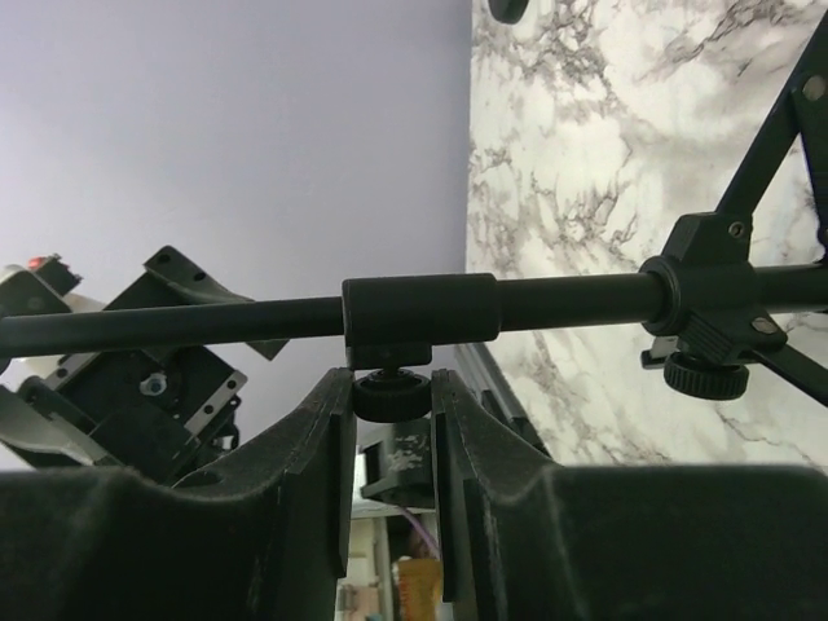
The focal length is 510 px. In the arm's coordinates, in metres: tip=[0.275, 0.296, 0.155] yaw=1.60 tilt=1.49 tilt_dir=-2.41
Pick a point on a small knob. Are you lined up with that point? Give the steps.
Small knob: at (392, 399)
Spot straight below the gripper: (676, 371)
Gap right in the image ≈ 0.023 m, ignoring height (the point only appears left of the landing spot because of the viewpoint)
Gap up in the image ≈ -0.001 m
Image right, in the arm's axes = (cos(yaw), sin(yaw)) = (cos(1.60), sin(1.60)) = (-0.029, 1.000)
Image up, in the arm's axes = (-sin(yaw), cos(yaw)) = (-1.000, -0.029)
Move = gap right × image right + gap up × image up = 0.023 × (-0.029, 1.000) + (-0.001) × (-1.000, -0.029) = (0.000, 0.023) m
New position = tip + move = (0.275, 0.296) + (0.000, 0.023) = (0.275, 0.319) m
Length of the move = √(0.000² + 0.023²) = 0.023 m
Lined up (within 0.02 m)? 0.023 ≥ 0.02, so no
